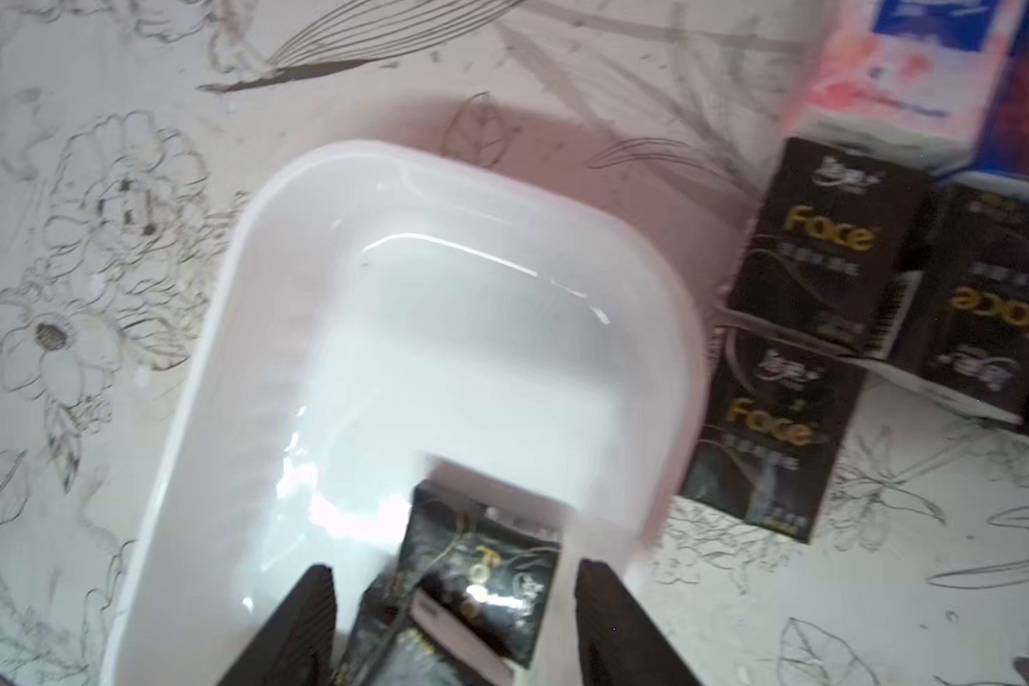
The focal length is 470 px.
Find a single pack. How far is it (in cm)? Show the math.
Location: (764, 435)
Endpoints: (739, 519), (797, 346)
Size in the image = √((797 - 739)² + (519 - 346)²) = 182 px
True size ≈ 6.2 cm
Distance from the camera = focal length · true size / size in the image = 470 · 6.2 / 182 = 16.0 cm
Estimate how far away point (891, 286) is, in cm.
16.4
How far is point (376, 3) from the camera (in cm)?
23.0
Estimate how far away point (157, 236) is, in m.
0.254
